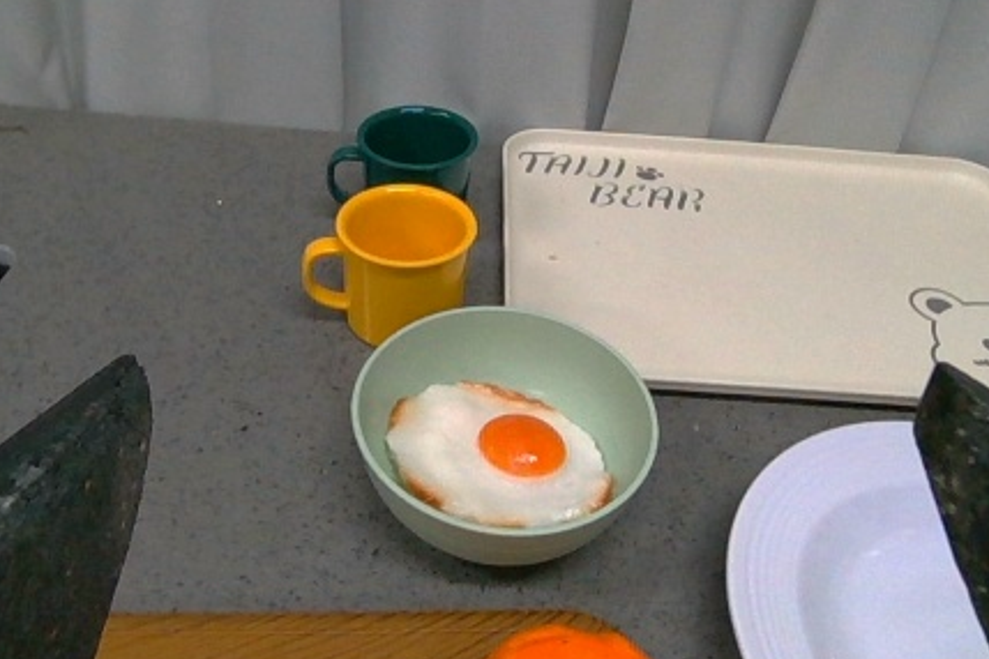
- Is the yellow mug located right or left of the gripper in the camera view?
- Left
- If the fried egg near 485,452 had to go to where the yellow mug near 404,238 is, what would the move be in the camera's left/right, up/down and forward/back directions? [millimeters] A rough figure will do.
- Left: 42 mm, then up: 97 mm, then forward: 115 mm
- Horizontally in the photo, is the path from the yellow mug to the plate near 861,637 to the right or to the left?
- Right
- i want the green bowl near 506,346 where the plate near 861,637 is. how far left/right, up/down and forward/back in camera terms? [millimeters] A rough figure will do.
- Right: 142 mm, then down: 110 mm, then back: 87 mm
